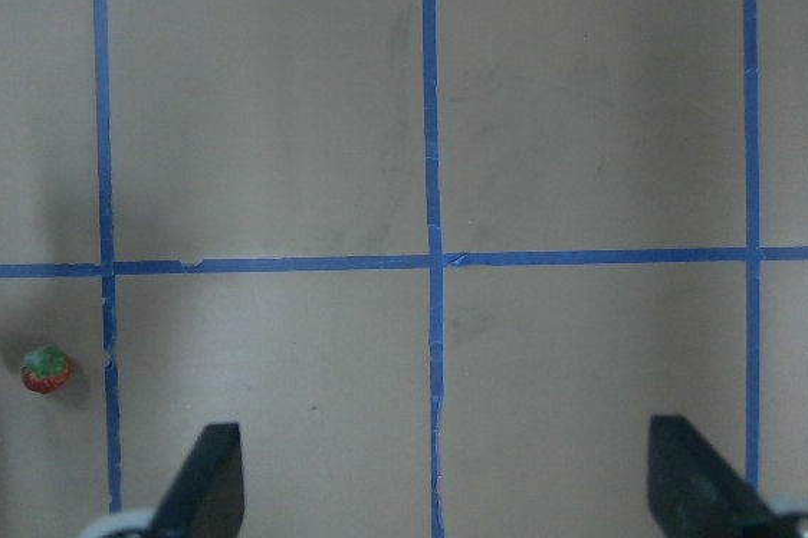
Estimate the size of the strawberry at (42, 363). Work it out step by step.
Physical span ~ 3.2 cm
Opposite edges: (35, 349), (55, 389)
Span in pixels = sqrt((55 - 35)**2 + (389 - 349)**2) = 45 px
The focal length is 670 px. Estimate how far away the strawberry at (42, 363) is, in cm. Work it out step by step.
Distance = focal length * physical span / span in pixels = 670 * 3.2 / 45 = 47.6 cm
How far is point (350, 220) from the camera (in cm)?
49.6
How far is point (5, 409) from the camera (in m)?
0.500
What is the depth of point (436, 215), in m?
0.496
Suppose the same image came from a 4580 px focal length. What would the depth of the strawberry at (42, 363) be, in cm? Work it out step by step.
Distance = focal length * physical span / span in pixels = 4580 * 3.2 / 45 = 325.7 cm
